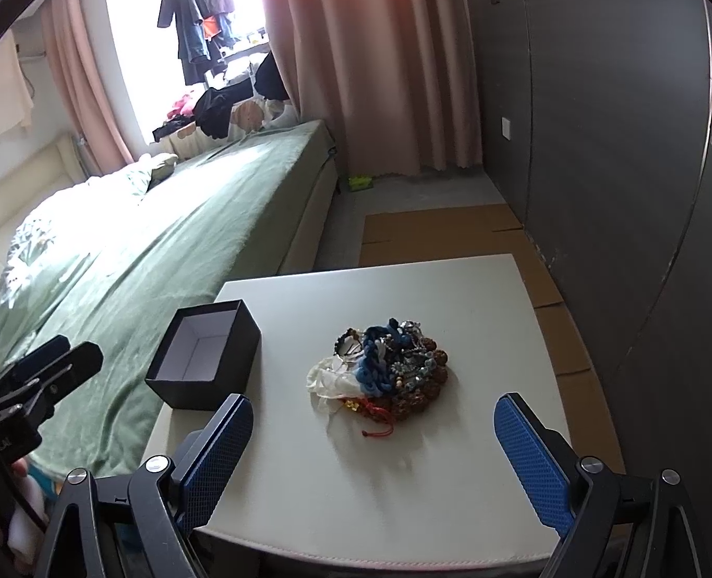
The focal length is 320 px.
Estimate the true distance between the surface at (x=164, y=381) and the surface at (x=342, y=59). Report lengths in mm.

approx. 1529 mm

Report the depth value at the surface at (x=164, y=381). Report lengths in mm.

approx. 275 mm

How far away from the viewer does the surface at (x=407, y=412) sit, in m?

approx. 0.253 m

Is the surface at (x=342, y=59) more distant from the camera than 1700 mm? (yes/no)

no

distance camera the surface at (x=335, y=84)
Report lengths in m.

approx. 1.374 m

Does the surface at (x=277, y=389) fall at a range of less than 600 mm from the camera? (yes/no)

yes

